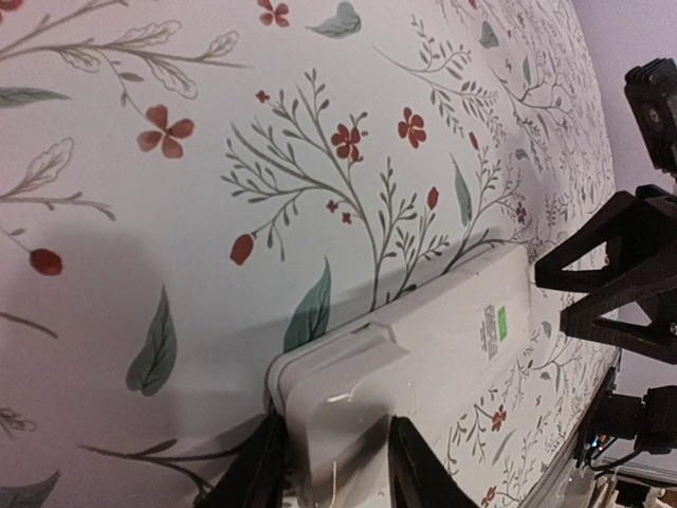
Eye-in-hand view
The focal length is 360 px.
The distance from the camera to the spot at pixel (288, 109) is 10.1 centimetres.
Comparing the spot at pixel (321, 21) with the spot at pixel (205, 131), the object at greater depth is the spot at pixel (321, 21).
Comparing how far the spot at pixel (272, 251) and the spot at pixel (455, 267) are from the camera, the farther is the spot at pixel (455, 267).
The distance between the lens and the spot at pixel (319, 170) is 10.8 centimetres.
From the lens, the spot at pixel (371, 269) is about 12.0 centimetres away.
